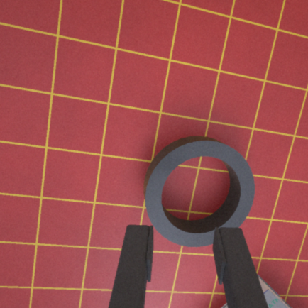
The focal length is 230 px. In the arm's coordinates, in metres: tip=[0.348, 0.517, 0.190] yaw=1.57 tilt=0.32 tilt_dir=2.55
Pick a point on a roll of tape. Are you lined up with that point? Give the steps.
Roll of tape: at (222, 216)
Spot straight below the gripper: (160, 177)
Offset right in the picture: about 0.061 m
Offset up in the picture: about -0.040 m
Picture right, in the arm's axes = (cos(yaw), sin(yaw)) = (cos(1.57), sin(1.57)) = (0.001, 1.000)
Picture up, in the arm's axes = (-sin(yaw), cos(yaw)) = (-1.000, 0.001)
Move = offset right * picture right + offset up * picture up = 0.061 * (0.001, 1.000) + (-0.040) * (-1.000, 0.001) = (0.040, 0.061) m
Target = tip + move = (0.348, 0.517) + (0.040, 0.061) = (0.388, 0.578) m
Length of the move = sqrt(0.040^2 + 0.061^2) = 0.073 m
Lined up (within 0.02 m)? 0.073 >= 0.02, so no
